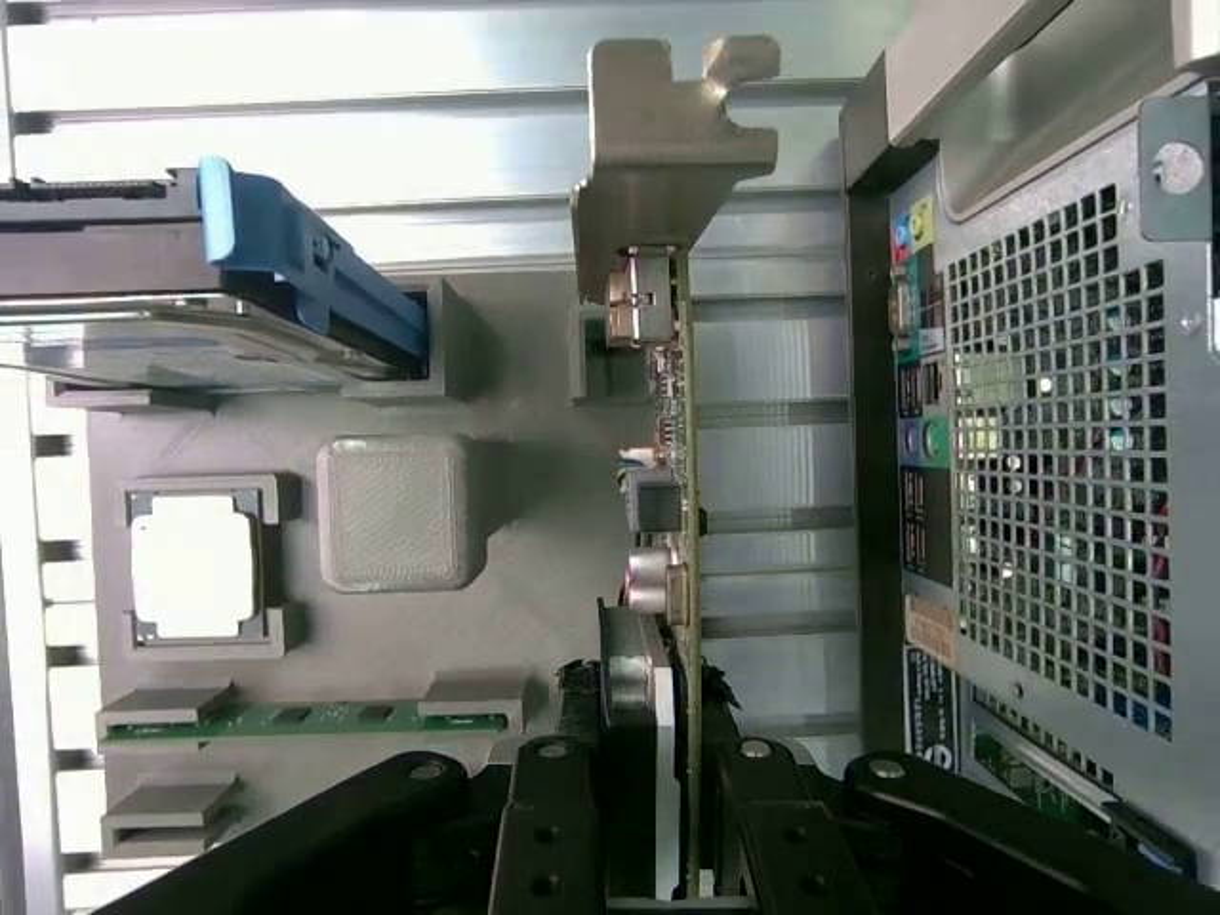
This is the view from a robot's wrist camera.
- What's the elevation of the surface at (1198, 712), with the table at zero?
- ~0.14 m.
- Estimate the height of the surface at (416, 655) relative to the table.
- ~0.00 m.
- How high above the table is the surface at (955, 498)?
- ~0.05 m.
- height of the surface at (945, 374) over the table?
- ~0.05 m.
